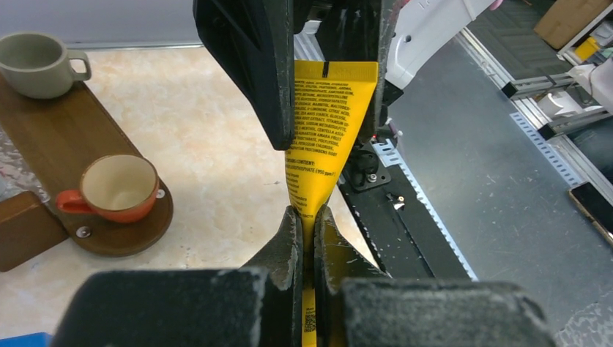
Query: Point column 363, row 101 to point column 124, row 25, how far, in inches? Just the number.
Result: 22.8
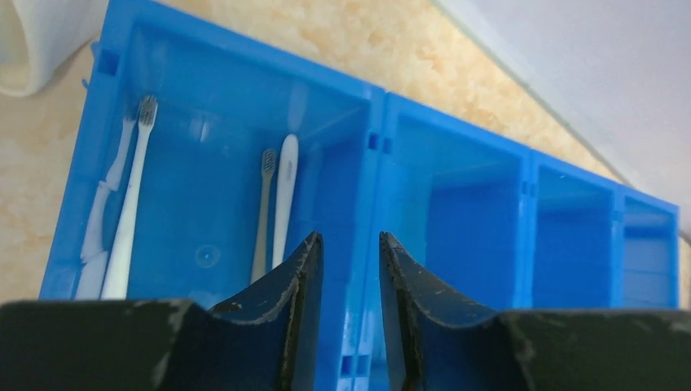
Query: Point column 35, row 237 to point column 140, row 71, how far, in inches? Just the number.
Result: 5.1
